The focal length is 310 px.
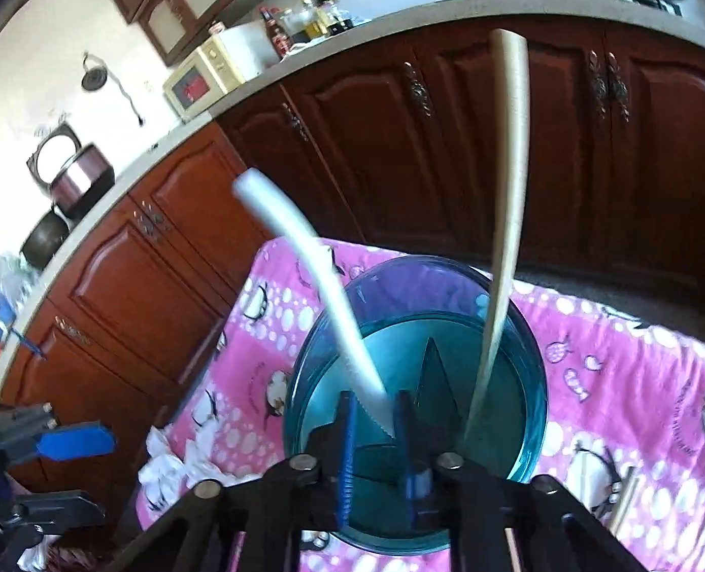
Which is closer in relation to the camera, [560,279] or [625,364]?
[625,364]

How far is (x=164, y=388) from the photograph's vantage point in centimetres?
98.7

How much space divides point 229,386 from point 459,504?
0.326 m

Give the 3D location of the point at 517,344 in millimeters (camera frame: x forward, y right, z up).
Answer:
(111, 66, -22)

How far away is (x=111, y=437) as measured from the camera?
2.619ft

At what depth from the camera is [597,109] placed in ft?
1.327

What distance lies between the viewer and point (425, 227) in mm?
964

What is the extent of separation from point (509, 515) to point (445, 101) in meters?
0.752

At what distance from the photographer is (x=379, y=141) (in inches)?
31.02

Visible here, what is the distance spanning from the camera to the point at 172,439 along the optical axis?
1.047 feet

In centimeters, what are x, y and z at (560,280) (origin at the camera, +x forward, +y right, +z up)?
(79.3, 62.2, 3.4)

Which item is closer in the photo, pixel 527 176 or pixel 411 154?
pixel 527 176

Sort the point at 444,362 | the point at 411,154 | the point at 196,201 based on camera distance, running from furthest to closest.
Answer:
the point at 196,201 > the point at 411,154 > the point at 444,362

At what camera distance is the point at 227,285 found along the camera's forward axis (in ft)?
3.815

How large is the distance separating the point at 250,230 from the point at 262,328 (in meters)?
0.945

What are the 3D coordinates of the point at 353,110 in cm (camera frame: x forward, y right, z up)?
(74.2, -0.3, 47.1)

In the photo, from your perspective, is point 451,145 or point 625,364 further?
point 451,145

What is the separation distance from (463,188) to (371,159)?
0.271 m

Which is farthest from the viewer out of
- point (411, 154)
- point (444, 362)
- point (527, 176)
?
point (411, 154)

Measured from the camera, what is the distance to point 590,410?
0.153 metres

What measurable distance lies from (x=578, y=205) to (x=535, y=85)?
1.019 feet

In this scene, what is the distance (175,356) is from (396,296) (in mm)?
1135

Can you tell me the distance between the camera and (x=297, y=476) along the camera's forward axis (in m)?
0.069
